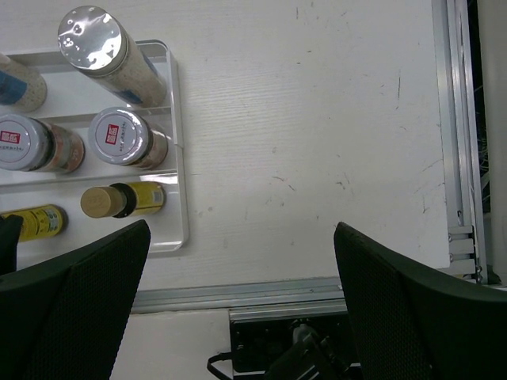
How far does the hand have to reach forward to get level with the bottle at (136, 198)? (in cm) 12.1
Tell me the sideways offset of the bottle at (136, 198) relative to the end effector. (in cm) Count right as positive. -11.8
